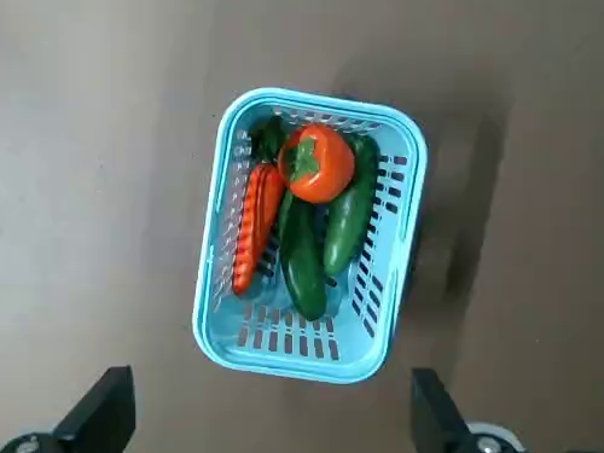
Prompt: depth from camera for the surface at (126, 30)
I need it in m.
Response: Approximately 0.552 m.

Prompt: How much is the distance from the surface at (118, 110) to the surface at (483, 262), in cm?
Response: It comes to 50.5 cm.

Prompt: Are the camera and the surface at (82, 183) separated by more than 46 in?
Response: No

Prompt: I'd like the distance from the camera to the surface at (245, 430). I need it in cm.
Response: Somewhere near 64.8 cm.

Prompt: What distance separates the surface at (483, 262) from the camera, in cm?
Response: Around 61.9 cm.

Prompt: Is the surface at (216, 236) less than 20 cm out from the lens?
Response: No

